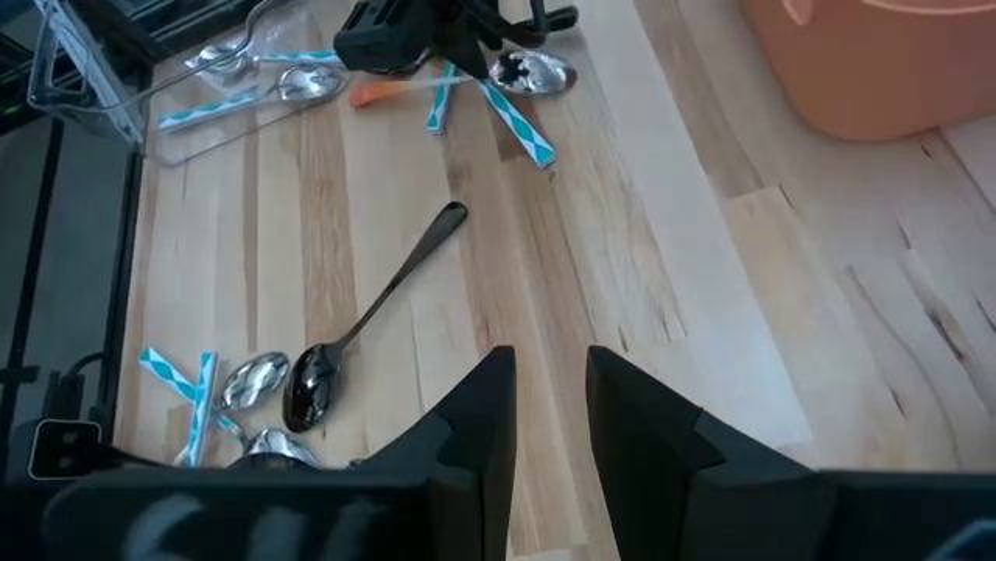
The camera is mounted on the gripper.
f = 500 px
- Which way should you move, and how far in each direction, so you point directly at the dark spoon at 308,390?
Options: left 14.4 centimetres; down 13.2 centimetres | right 14.4 centimetres; up 13.2 centimetres | left 14.4 centimetres; up 13.2 centimetres | right 14.4 centimetres; down 13.2 centimetres
- left 14.4 centimetres; down 13.2 centimetres
- Which way should you move, and how far in each direction, so you point directly at the orange bin at 883,63?
Options: left 16.7 centimetres; up 7.1 centimetres | right 16.7 centimetres; down 7.1 centimetres | right 16.7 centimetres; up 7.1 centimetres | left 16.7 centimetres; down 7.1 centimetres
- right 16.7 centimetres; up 7.1 centimetres
- Are you pointing at the light-blue handle at 534,142 closely enough that the miss is under 1 centimetre?
Options: No | Yes
- No
- Robot self-check: advance 30 centimetres in gripper direction; still short of the orange bin at 883,63?
Options: No | Yes
- No
- how far do the fingers have to go forward to get to the dark spoon at 308,390
Options: 19.8 centimetres | 33.1 centimetres
- 19.8 centimetres
- Along the gripper's pointing direction, would the light-blue handle at 534,142 lie beyond a 10 centimetres advance?
Options: No | Yes
- Yes
